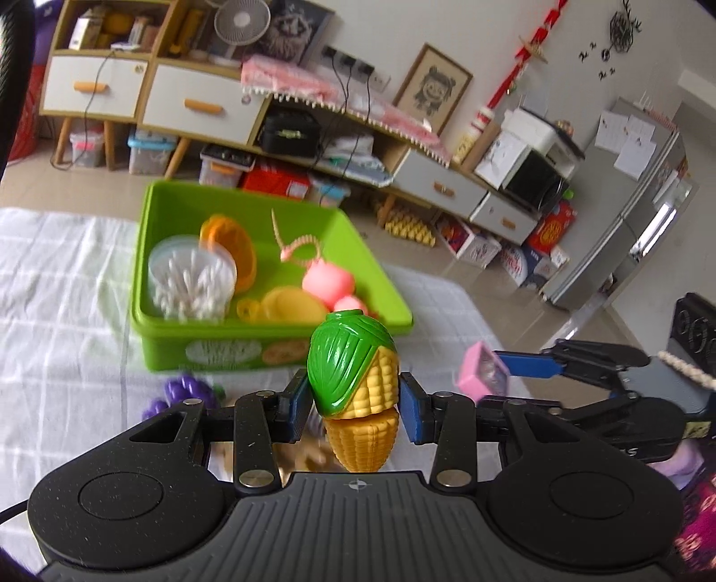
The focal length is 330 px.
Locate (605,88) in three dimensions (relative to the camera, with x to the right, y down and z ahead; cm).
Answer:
(156.6, -135.3, 133.4)

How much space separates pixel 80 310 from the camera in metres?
0.220

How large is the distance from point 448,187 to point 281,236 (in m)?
1.085

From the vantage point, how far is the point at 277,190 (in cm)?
111.3

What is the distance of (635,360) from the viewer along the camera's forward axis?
0.196 meters

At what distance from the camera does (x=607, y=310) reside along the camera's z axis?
3090 mm

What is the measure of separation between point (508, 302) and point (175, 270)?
168.0 cm

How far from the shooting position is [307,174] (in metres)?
1.168

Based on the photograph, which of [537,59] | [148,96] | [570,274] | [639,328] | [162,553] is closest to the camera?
[162,553]

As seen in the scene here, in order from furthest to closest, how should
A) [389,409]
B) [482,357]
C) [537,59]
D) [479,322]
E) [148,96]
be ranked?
[537,59] → [148,96] → [479,322] → [482,357] → [389,409]

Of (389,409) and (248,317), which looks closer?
(389,409)

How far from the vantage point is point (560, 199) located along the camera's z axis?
5.009ft

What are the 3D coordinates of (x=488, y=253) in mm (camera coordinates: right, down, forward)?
(699, -261, 1671)

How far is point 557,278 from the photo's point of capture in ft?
6.150

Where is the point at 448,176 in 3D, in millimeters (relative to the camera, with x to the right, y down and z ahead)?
(372, -516, 1267)

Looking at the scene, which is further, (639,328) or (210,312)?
(639,328)

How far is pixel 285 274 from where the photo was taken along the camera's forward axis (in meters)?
0.394

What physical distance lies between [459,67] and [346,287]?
1406mm

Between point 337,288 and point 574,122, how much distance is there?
2091mm

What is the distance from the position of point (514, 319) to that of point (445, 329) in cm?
123.6

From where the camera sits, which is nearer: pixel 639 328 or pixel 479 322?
pixel 479 322

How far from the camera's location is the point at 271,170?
3.520 feet

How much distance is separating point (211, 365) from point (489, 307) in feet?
4.629
